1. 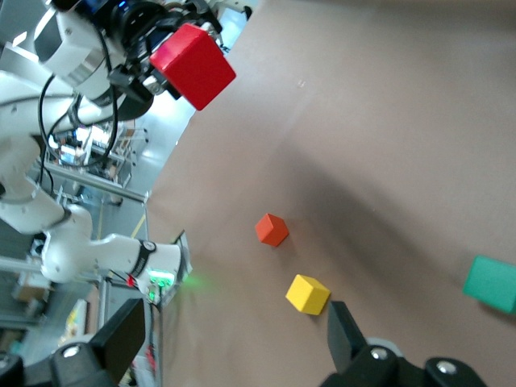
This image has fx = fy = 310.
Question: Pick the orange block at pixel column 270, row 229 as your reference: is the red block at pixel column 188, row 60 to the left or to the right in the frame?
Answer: left

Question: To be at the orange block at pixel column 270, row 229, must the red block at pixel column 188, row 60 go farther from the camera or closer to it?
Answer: farther

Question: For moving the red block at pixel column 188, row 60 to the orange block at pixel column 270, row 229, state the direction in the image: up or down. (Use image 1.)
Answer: down

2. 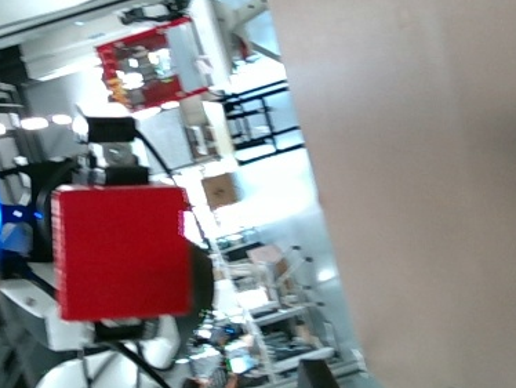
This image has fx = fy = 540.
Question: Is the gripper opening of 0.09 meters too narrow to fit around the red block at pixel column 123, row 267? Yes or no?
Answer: no

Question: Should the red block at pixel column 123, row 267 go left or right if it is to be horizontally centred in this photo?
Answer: right

